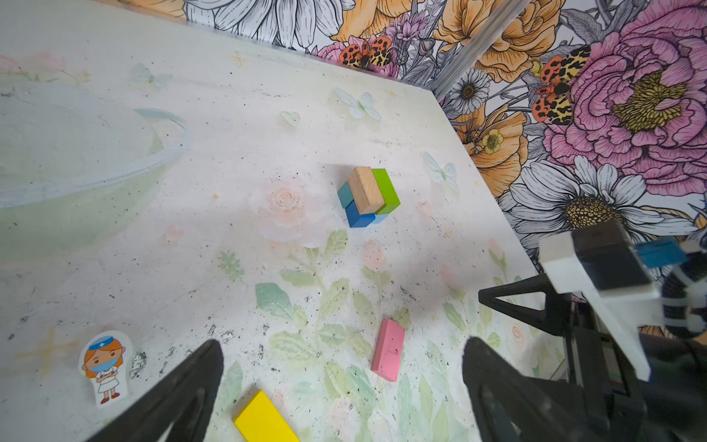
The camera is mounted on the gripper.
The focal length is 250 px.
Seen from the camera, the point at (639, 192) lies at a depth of 50 cm.
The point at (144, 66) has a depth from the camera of 34 cm.
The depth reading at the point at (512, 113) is 67 cm.
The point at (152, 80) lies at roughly 34 cm from the camera.
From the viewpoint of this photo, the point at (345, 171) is 43 cm away.
